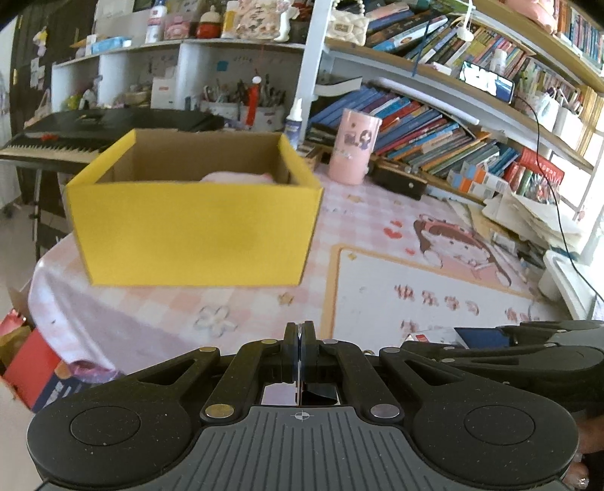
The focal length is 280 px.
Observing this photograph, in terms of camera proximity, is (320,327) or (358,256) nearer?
(320,327)

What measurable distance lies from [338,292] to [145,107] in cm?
87.2

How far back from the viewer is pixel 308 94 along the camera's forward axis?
608 millimetres

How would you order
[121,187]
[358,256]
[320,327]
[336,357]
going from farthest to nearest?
[358,256] → [320,327] → [121,187] → [336,357]

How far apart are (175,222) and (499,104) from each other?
77.9 cm

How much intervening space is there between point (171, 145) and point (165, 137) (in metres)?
0.016

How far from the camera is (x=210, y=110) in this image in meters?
0.781

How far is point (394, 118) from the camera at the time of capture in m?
0.672

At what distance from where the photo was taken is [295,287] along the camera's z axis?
31.0cm

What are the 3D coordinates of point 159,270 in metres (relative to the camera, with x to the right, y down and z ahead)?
(-0.142, 0.010, 0.254)

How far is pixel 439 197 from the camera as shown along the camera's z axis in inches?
28.30

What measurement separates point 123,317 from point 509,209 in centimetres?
84.9

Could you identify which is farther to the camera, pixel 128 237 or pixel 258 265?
pixel 258 265

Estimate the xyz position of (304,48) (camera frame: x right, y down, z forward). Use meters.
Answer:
(0.001, -0.551, 0.584)

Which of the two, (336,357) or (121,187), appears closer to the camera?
(336,357)

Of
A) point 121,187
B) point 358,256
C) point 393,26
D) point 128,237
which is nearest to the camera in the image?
point 121,187

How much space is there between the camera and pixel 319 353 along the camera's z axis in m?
0.100

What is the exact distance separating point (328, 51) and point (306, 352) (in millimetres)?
807

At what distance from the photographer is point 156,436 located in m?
0.046

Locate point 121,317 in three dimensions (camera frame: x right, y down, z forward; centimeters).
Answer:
(-17.7, 5.5, 22.9)

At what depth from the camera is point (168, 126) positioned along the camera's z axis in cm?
62.3

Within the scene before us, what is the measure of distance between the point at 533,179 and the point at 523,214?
0.736ft

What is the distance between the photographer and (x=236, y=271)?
0.910 feet
